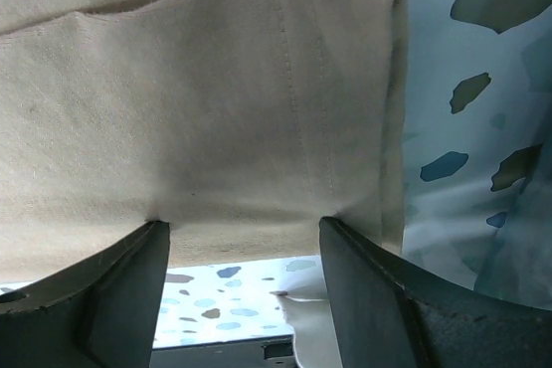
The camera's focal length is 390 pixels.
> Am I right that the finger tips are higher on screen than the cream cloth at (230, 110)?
no
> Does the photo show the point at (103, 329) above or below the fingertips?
below
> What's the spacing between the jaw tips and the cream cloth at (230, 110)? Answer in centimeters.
5.8
